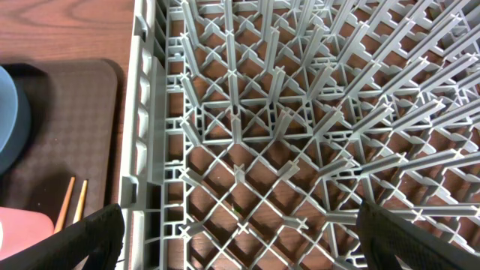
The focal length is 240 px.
**Question:** How far left or right of the fingertips is the light-blue cup? (in centimetres) Reply in plain English.
**Answer:** The TCP must translate sideways to align with the light-blue cup, by 28.0 centimetres left.

**Question:** left or right to line up w/ the chopstick at pixel [65, 202]? Reply in plain English.
**Answer:** In this image, the chopstick at pixel [65, 202] sits on the gripper's left.

**Question:** How much more must the gripper move forward for its fingers to be level with the light-blue cup? (in centimetres) Reply in plain English.
**Answer:** The axial distance from the jaws to the light-blue cup is 21.1 centimetres.

